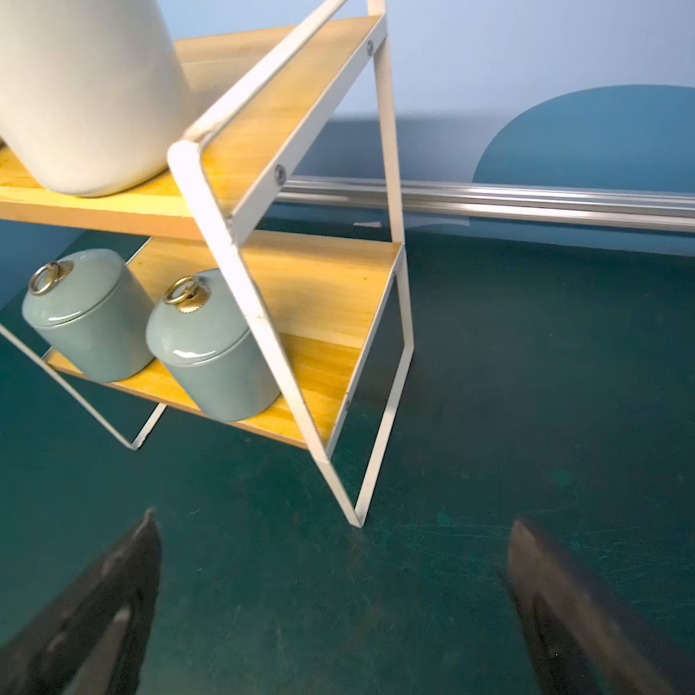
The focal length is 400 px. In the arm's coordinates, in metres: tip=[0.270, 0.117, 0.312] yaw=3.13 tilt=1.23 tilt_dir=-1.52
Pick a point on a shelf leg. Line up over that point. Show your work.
Shelf leg: pixel (352, 514)
Spot straight below the gripper: (398, 680)
Gap right in the picture ≈ -0.027 m
Gap up in the picture ≈ 0.106 m
Picture right, in the arm's axes = (cos(yaw), sin(yaw)) = (cos(3.13), sin(3.13)) = (-1.000, 0.012)
Picture up, in the arm's axes = (-sin(yaw), cos(yaw)) = (-0.012, -1.000)
Move = gap right * picture right + gap up * picture up = -0.027 * (-1.000, 0.012) + 0.106 * (-0.012, -1.000) = (0.026, -0.106) m
Target = tip + move = (0.270, 0.117) + (0.026, -0.106) = (0.296, 0.011) m
Distance to move = sqrt(0.026^2 + (-0.106)^2) = 0.109 m
Lined up to begin with (within 0.02 m)? 0.109 >= 0.02, so no
